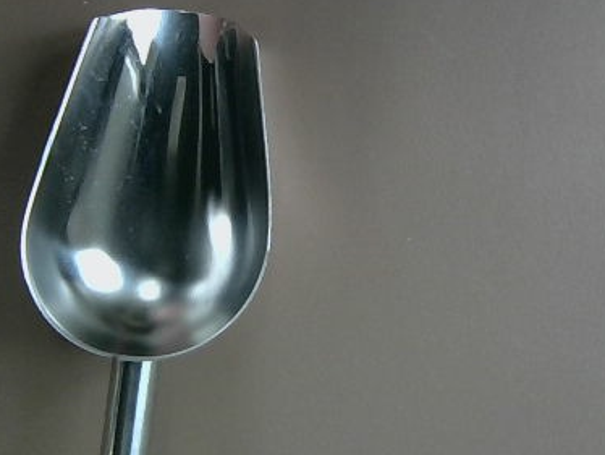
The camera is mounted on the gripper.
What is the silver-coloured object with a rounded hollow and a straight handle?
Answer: A scoop
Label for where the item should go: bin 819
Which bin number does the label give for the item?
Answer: Bin 819
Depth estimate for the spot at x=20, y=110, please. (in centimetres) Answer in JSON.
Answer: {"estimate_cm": 34.1}
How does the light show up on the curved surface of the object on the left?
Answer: It makes bright white highlights and reflections.
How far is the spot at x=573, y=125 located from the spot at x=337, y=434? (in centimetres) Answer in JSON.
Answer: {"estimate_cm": 17.7}
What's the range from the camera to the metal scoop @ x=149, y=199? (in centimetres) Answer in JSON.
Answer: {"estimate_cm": 31.9}
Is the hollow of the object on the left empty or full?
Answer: Empty
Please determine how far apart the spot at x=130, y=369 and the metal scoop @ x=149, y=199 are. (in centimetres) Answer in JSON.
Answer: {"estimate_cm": 7.0}
